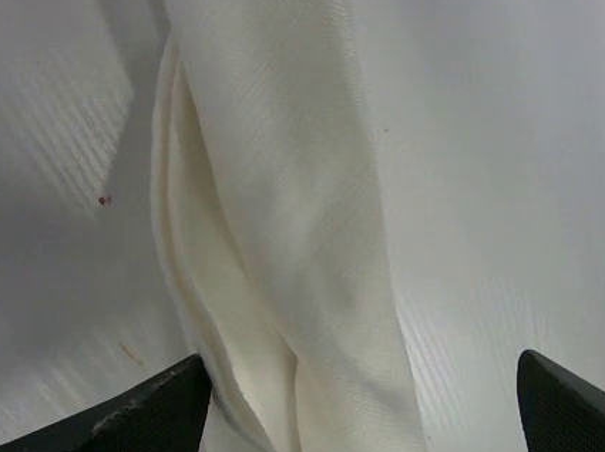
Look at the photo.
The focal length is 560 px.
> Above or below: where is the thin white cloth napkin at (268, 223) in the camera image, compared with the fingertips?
above
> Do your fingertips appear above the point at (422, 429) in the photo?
yes
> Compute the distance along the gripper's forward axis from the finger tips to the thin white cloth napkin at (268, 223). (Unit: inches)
roughly 1.2 in
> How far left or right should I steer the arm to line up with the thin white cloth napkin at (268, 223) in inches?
left 1.0 in
